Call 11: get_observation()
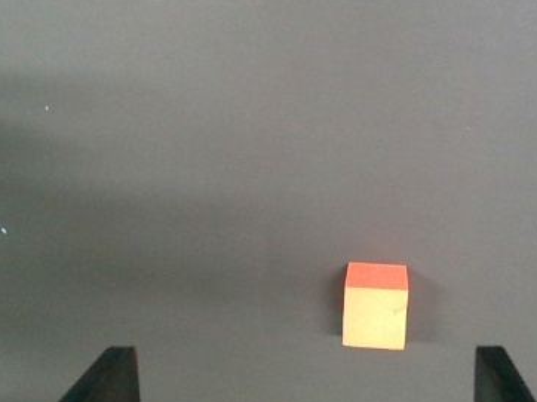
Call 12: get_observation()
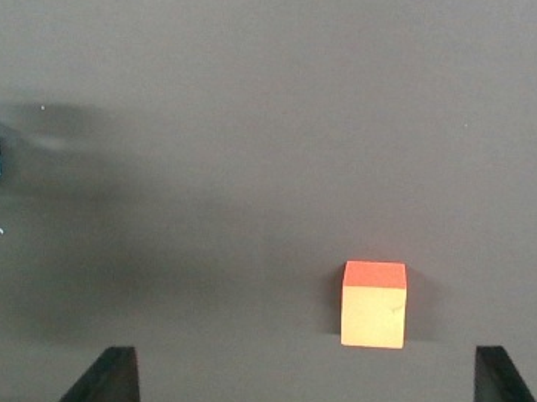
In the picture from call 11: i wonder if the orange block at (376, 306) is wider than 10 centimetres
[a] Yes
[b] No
b
